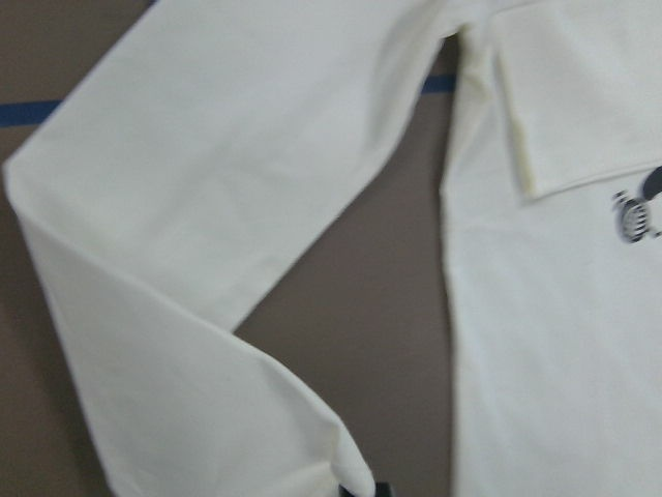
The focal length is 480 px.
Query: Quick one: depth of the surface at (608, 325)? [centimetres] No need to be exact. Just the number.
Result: 33
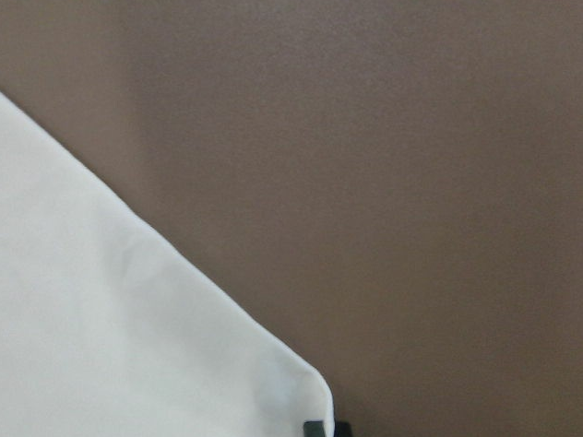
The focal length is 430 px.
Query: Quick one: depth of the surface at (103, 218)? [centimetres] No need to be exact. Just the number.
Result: 16
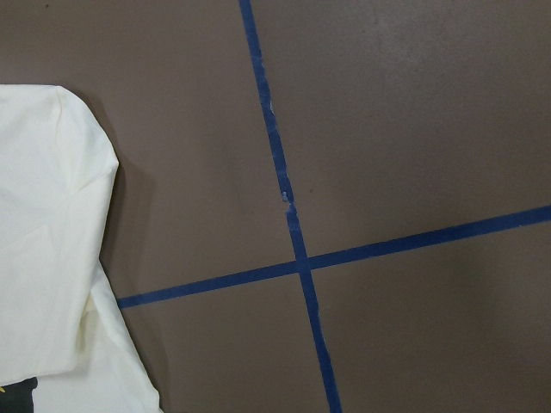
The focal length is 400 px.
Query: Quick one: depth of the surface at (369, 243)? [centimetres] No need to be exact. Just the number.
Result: 31
